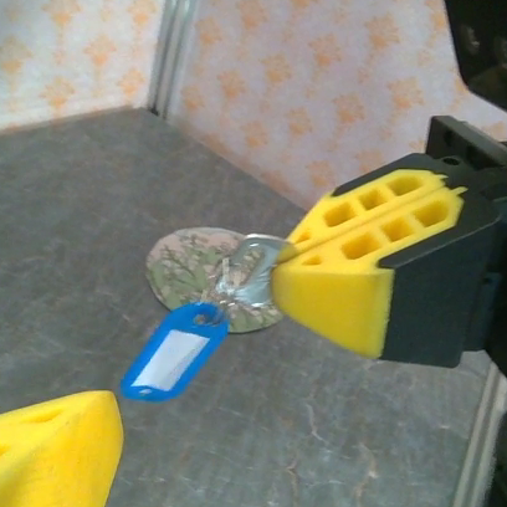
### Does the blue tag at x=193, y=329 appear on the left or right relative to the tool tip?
left

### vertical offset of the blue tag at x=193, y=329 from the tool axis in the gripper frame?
23 mm down

